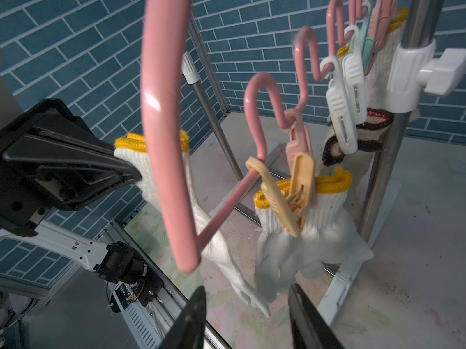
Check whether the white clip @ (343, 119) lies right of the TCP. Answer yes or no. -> Yes
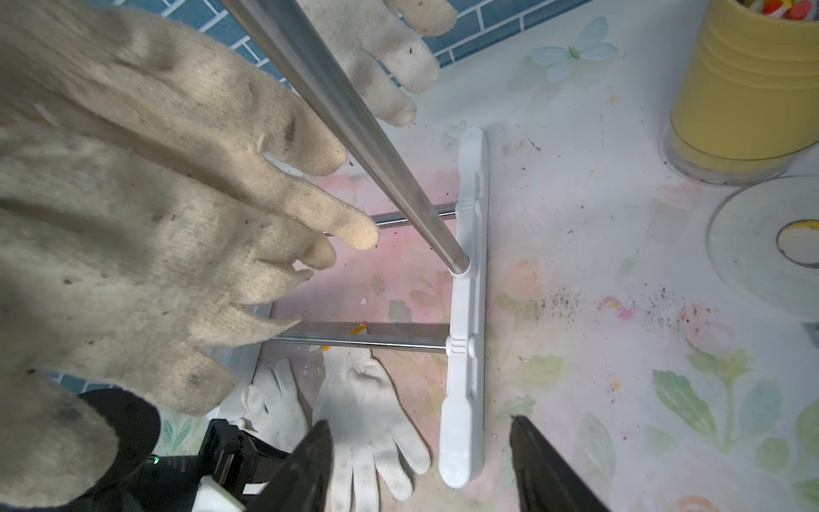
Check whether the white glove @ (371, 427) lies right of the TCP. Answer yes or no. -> No
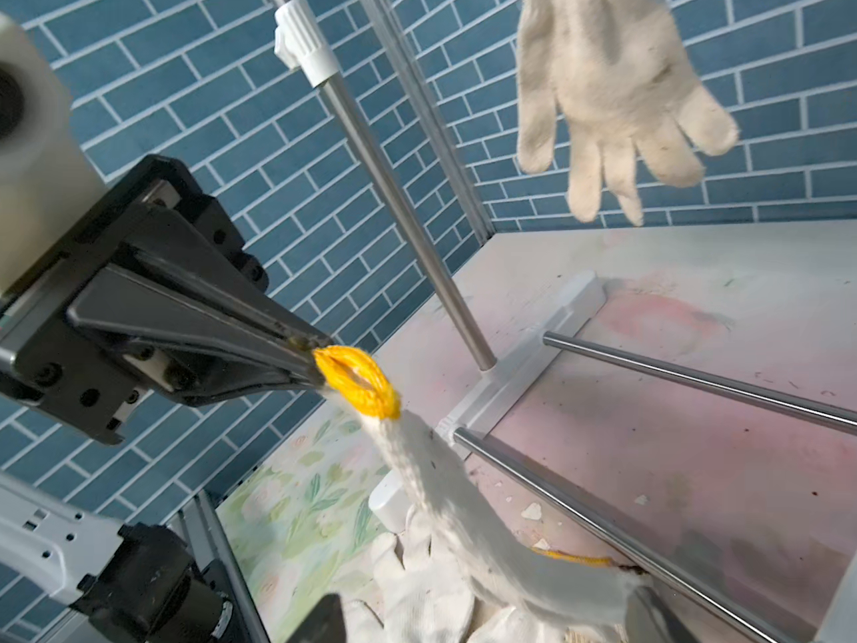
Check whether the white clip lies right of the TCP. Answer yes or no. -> No
